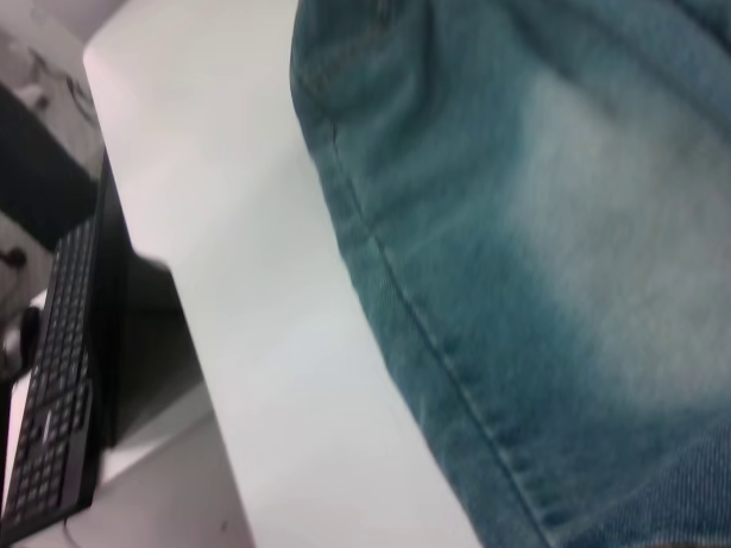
[request] Need depth of pixel column 550, row 448 from the camera. Measure in inches. Format: JSON
[reply] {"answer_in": 10.5}
[request] Figure out whether pixel column 182, row 212 or pixel column 630, row 451 is nearer the camera. Format: JSON
[reply] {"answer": "pixel column 630, row 451"}
[request] In this picture, how far from the camera is pixel column 196, row 13 in inches? Format: JSON
[reply] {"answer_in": 27.2}
[request] Is pixel column 99, row 57 less than 24 in out from the lens? Format: JSON
[reply] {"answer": false}
[request] What's the depth of pixel column 631, row 70 in this frame in inches? Format: JSON
[reply] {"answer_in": 13.2}
